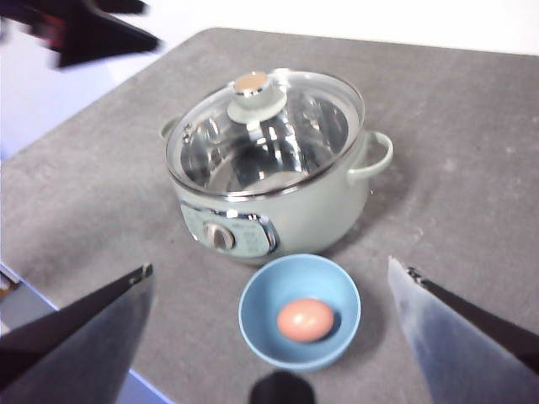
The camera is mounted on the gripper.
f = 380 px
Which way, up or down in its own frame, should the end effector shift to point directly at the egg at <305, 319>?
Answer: In the gripper frame, the vertical direction toward the egg at <305, 319> is down.
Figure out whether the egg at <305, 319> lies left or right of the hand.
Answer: It's right for the egg at <305, 319>.
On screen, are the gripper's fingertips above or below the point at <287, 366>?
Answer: In the frame, the gripper's fingertips are above the point at <287, 366>.
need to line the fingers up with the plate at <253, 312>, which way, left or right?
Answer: I'm going with left.
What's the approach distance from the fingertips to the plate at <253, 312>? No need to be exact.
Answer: Approx. 21 centimetres.
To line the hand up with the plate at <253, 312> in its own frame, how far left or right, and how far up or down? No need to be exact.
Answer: Aligning the claw with the plate at <253, 312> in gripper coordinates takes 2 centimetres to the left and 18 centimetres down.
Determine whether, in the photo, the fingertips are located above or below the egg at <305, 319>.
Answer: The fingertips appear above the egg at <305, 319> in the photo.
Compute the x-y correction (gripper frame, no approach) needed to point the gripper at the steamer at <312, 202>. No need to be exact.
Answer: The gripper should go 4 centimetres to the right and 7 centimetres down.
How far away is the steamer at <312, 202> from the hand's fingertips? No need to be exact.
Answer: It measures 26 centimetres.
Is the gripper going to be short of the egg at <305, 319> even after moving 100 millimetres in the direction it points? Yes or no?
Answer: Yes
